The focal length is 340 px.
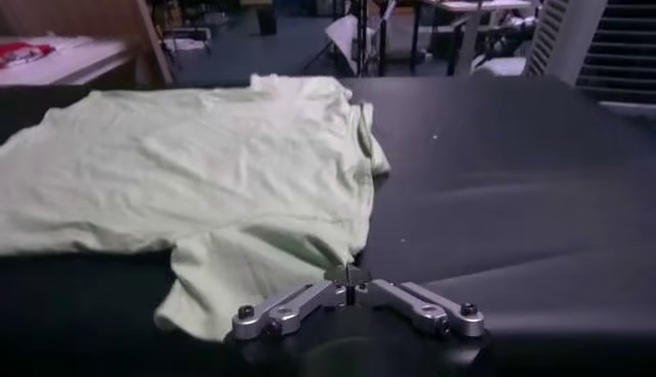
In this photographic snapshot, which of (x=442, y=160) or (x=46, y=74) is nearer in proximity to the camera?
(x=442, y=160)

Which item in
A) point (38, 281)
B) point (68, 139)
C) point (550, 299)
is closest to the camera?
point (550, 299)

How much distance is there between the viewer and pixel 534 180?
1.319ft

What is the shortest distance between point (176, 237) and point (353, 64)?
3177 millimetres

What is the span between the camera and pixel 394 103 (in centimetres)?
60.3

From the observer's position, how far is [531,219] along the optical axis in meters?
0.348

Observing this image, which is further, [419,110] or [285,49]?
[285,49]

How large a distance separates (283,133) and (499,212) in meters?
0.307

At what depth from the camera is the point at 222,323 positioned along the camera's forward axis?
0.248 m

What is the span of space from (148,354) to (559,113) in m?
0.641

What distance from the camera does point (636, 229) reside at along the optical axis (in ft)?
1.081

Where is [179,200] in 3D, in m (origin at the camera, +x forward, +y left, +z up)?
(0.382, 0.171, -0.007)

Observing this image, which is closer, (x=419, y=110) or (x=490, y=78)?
(x=419, y=110)

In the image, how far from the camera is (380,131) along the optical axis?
51.9 cm

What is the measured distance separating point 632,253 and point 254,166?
40.6cm

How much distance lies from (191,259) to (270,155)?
0.670ft

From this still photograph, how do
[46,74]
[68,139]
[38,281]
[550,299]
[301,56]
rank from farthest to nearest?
[301,56]
[46,74]
[68,139]
[38,281]
[550,299]

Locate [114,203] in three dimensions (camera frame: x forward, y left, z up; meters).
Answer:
(0.379, 0.245, -0.010)

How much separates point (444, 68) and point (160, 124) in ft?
10.996

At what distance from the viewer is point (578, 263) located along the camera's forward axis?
29.9cm

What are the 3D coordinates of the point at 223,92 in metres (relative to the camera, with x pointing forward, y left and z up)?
(0.649, 0.205, 0.196)

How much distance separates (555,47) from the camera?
3.597ft

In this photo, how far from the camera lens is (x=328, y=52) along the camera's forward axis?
383.2 centimetres
